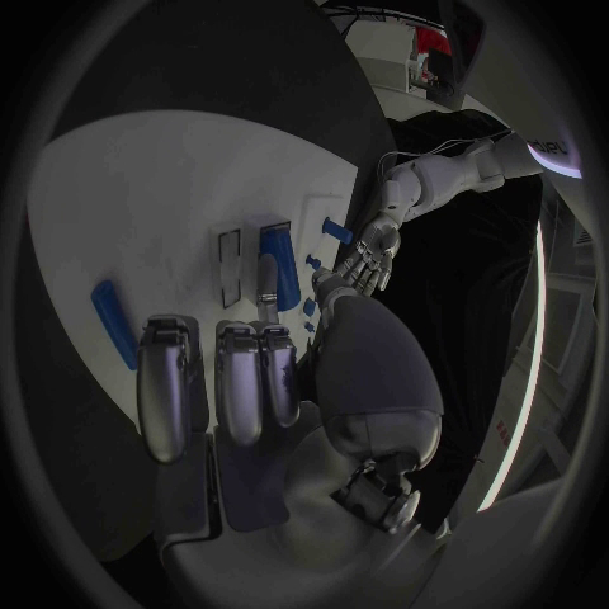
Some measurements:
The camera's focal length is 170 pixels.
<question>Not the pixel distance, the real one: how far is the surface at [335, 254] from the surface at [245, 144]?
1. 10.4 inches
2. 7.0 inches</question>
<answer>1. 10.4 inches</answer>
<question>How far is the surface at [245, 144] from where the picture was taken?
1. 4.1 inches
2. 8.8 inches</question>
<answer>1. 4.1 inches</answer>
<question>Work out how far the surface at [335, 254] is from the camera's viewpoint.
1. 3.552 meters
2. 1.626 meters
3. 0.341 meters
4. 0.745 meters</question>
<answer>3. 0.341 meters</answer>
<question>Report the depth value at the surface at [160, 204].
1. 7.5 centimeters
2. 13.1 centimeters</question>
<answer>1. 7.5 centimeters</answer>
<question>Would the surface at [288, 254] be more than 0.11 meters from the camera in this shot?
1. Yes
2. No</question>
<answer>1. Yes</answer>
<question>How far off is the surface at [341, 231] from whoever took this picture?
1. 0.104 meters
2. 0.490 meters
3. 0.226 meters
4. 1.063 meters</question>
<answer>3. 0.226 meters</answer>
